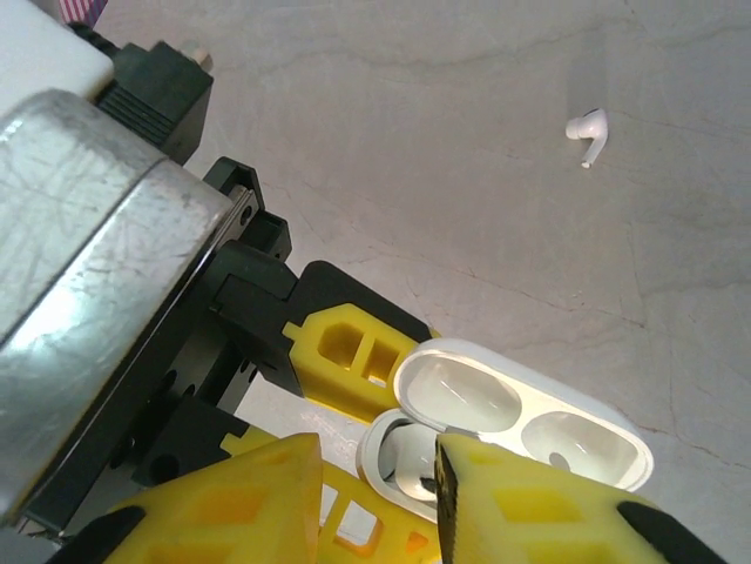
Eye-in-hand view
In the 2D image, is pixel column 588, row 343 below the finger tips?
No.
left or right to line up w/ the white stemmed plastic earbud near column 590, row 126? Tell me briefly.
My answer: right.
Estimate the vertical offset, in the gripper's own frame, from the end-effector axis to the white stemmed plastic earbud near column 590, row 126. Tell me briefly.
Around 0.037m up, I think.
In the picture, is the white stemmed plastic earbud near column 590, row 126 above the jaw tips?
Yes.
